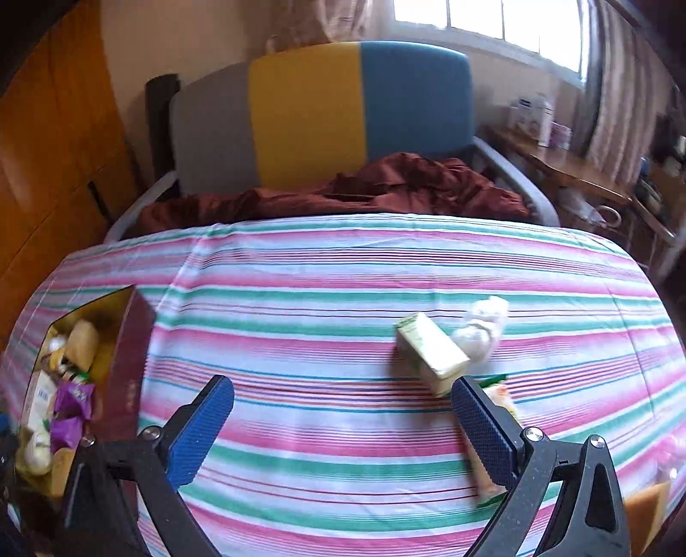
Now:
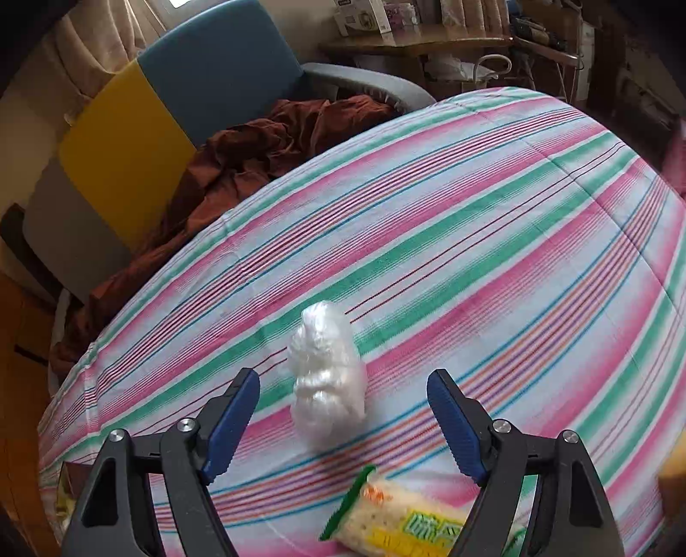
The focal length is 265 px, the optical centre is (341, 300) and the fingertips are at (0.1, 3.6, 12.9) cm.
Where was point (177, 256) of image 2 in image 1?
[362, 216]
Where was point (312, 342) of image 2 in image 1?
[495, 311]
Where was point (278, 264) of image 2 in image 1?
[454, 266]
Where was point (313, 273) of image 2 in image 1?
[476, 282]
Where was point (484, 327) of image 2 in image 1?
[551, 354]
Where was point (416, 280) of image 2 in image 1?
[527, 315]
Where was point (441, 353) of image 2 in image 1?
[529, 354]
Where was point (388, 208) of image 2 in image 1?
[521, 274]
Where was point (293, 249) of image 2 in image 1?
[465, 263]
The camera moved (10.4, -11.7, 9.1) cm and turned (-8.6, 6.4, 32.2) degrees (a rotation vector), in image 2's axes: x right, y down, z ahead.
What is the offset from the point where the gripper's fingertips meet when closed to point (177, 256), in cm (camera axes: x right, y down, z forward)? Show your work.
Same point in image 1: (362, 216)
Lens distortion: too large to triangulate
Depth ~ 27.8 cm
Right of the camera ~ -20.2 cm
Down from the camera ~ -5.4 cm
From the fingertips = (right, down, depth) - fingertips = (-20.2, -5.4, 27.8) - (0.1, 3.6, 12.9) = (-20.3, -9.0, 14.9) cm
Is that point where the fingertips would close? no
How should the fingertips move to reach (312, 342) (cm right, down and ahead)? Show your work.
Same point in image 1: (495, 311)
Lens distortion: too large to triangulate
Depth ~ 13.9 cm
Right of the camera = (x - centre x) * depth / focal length = (312 - 341) * 13.9 / 265 = -1.5 cm
Down from the camera = (y - centre y) * depth / focal length = (342 - 300) * 13.9 / 265 = 2.2 cm
From the fingertips = (right, down, depth) - fingertips = (-1.5, 2.2, 13.9) - (0.1, 3.6, 12.9) = (-1.6, -1.4, 1.0) cm
Is that point where the fingertips would close? maybe
